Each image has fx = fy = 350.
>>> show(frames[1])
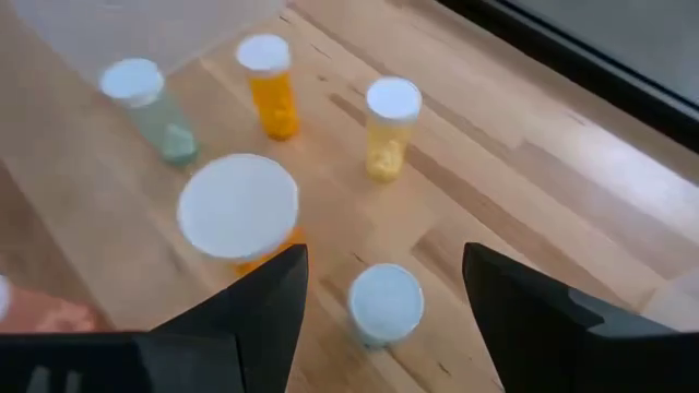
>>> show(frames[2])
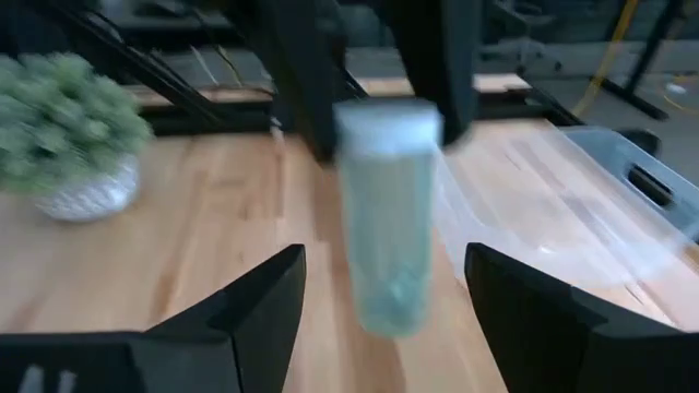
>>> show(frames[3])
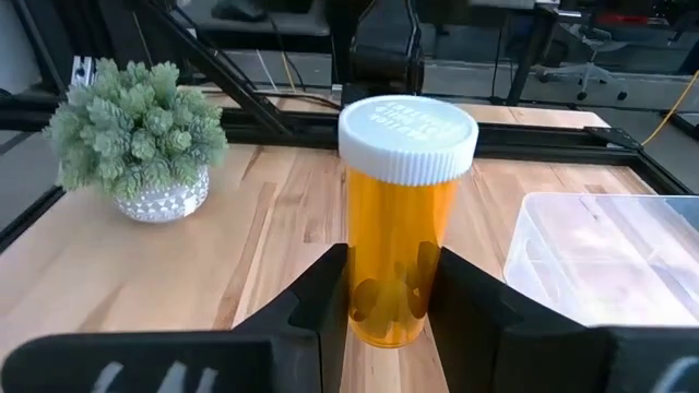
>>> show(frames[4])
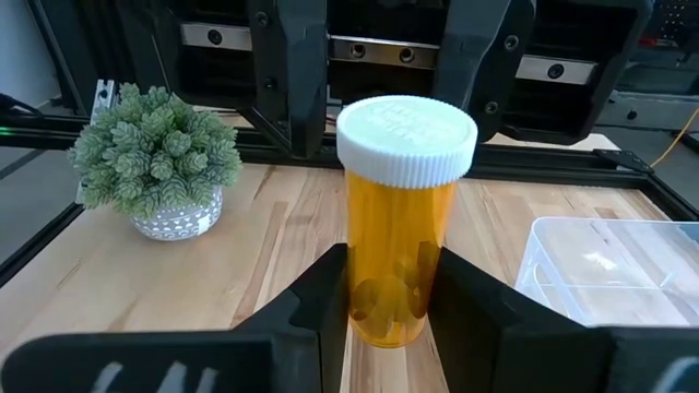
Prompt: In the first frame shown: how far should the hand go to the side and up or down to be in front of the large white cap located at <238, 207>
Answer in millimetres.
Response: left: 56 / up: 5

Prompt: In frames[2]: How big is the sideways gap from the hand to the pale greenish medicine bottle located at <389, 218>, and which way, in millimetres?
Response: left: 3

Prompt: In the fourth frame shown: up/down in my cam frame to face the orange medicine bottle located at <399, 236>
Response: up

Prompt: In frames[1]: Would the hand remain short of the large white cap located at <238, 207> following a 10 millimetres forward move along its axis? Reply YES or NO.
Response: YES.

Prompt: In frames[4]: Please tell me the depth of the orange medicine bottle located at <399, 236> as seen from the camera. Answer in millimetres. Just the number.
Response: 77

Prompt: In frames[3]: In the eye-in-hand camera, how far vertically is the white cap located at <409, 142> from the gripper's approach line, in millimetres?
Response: up: 41

